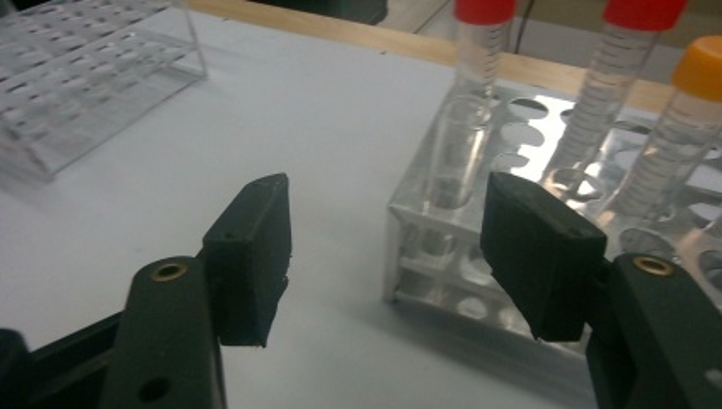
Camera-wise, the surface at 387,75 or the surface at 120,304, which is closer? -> Between the surface at 387,75 and the surface at 120,304, the lens is nearest to the surface at 120,304.
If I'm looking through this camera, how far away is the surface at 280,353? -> The image puts the surface at 280,353 at a depth of 17.2 cm.
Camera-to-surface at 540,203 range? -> From the lens, the surface at 540,203 is about 8.4 cm away.
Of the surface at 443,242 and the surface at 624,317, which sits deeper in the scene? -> Checking the surface at 443,242 against the surface at 624,317, the farther from the camera turns out to be the surface at 443,242.
